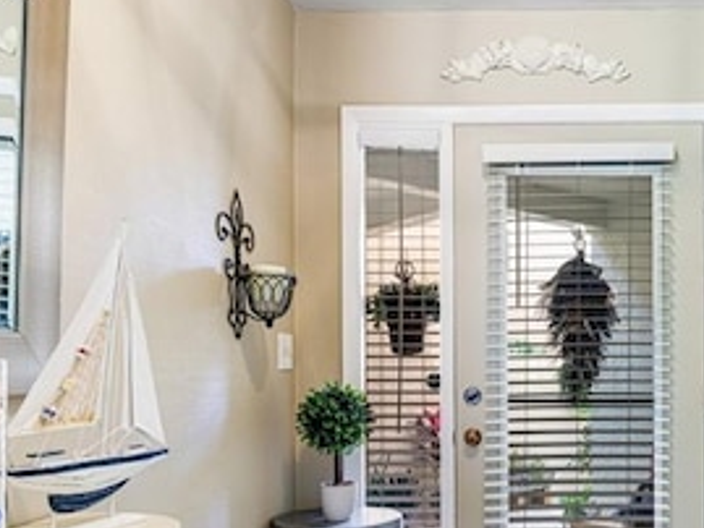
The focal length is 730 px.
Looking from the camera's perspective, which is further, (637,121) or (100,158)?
(637,121)

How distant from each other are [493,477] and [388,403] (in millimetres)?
515

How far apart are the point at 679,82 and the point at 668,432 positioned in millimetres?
1334

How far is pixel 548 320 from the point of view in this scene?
2.67m

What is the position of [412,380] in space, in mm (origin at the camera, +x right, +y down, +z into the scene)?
(243, 459, 2893)

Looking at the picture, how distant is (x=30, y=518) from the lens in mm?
1448

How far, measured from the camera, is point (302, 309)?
2927mm

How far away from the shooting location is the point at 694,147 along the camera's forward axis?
265 cm

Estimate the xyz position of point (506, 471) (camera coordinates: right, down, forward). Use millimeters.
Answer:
(569, 775, 2627)

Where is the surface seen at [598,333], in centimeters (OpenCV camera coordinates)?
(92, 25, 262)

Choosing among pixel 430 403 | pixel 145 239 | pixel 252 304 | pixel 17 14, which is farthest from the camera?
pixel 430 403

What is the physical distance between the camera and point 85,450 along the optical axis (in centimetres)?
145

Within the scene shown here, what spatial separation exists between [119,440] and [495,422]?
1.54 meters

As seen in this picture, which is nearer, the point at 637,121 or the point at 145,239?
the point at 145,239

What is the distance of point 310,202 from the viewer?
9.82ft

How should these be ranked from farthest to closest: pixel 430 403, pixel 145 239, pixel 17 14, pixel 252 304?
pixel 430 403 > pixel 252 304 > pixel 145 239 > pixel 17 14

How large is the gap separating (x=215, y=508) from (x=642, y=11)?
2296mm

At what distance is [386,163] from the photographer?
3.09m

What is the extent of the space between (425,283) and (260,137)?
0.78 metres

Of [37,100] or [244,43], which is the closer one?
[37,100]

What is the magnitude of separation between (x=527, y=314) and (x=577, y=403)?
385 mm

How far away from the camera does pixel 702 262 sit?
2.57m

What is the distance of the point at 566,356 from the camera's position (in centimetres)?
263
